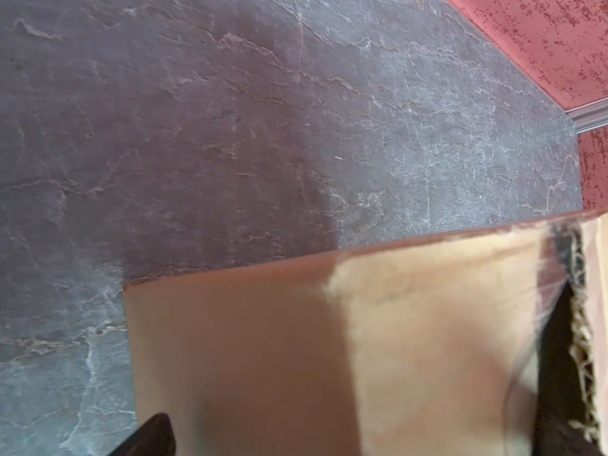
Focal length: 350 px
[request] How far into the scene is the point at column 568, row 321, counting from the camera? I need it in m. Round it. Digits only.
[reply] 0.09
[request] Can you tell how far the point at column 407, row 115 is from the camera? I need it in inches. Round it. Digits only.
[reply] 12
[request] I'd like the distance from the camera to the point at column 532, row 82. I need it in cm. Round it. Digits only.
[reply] 49
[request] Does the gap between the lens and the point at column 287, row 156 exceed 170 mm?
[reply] yes
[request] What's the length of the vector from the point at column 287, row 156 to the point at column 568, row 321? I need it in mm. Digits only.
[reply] 186
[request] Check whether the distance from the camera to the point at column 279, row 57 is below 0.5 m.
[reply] yes
